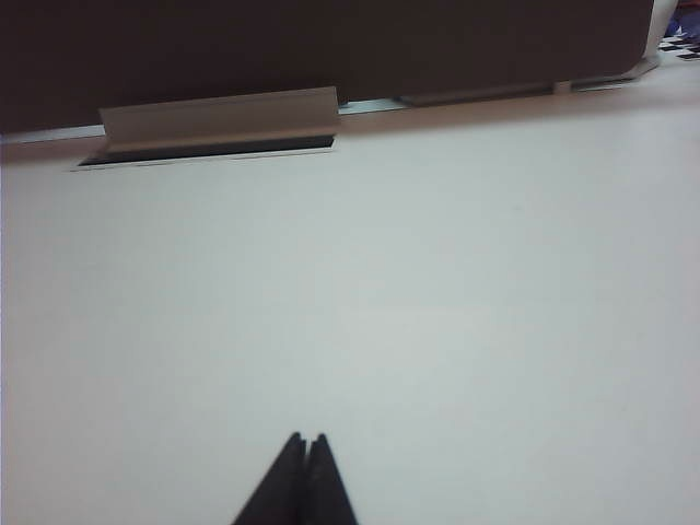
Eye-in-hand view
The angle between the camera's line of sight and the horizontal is 32 degrees.
